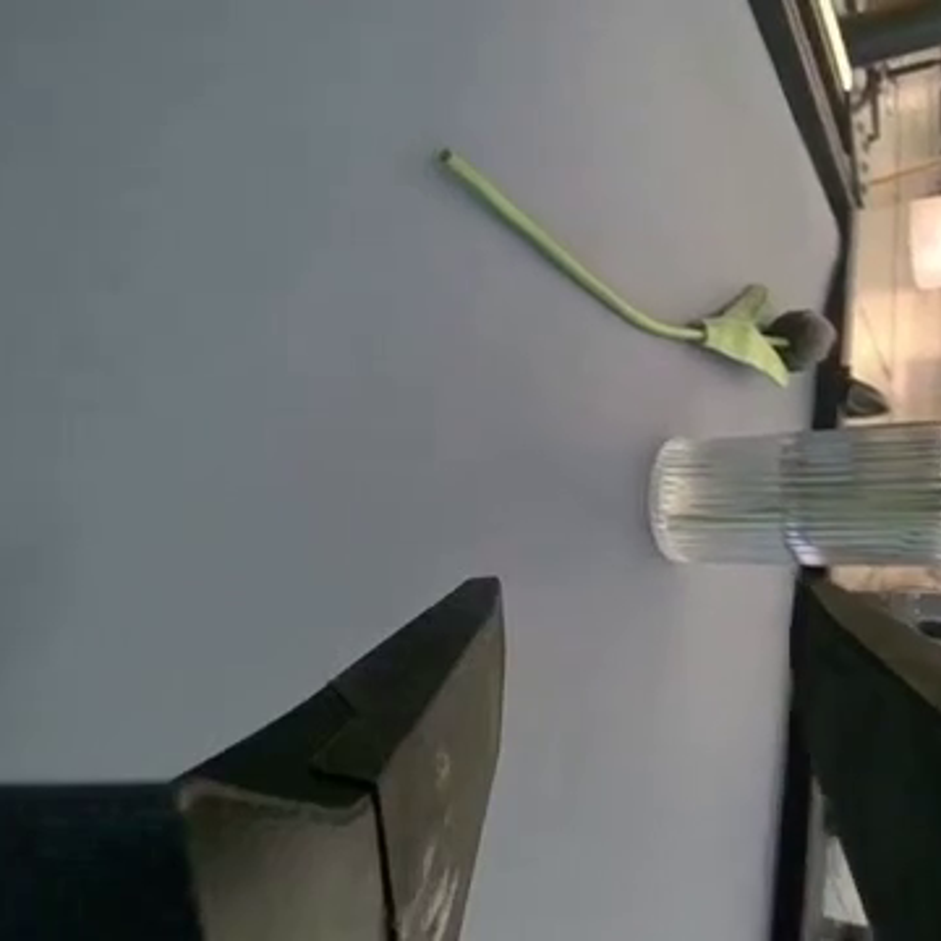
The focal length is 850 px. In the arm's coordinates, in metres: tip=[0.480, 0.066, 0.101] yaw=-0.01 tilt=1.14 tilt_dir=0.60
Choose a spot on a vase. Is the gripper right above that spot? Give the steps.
Vase: pixel (822, 497)
Where the gripper would land: (165, 622)
Error right in the picture ≈ 0.215 m
Error up in the picture ≈ 0.049 m
Picture right, in the arm's axes = (cos(yaw), sin(yaw)) = (cos(-0.01), sin(-0.01)) = (1.000, -0.010)
Picture up, in the arm's axes = (-sin(yaw), cos(yaw)) = (0.010, 1.000)
Move = error right × picture right + error up × picture up = 0.215 × (1.000, -0.010) + 0.049 × (0.010, 1.000) = (0.215, 0.047) m
Goal = tip + move = (0.480, 0.066) + (0.215, 0.047) = (0.695, 0.113) m
Distance to move = √(0.215² + 0.047²) = 0.220 m
Lined up (within 0.02 m)? 0.220 ≥ 0.02, so no
